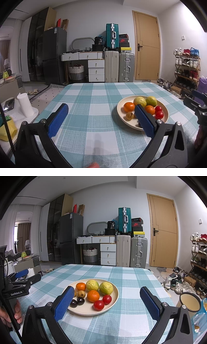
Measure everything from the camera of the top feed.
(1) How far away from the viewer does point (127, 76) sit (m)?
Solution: It's about 1.70 metres away.
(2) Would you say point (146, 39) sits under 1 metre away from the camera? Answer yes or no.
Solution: no
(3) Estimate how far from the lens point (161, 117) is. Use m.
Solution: It's roughly 0.18 metres from the lens.
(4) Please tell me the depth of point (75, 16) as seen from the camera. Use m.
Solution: Looks like 1.75 metres.
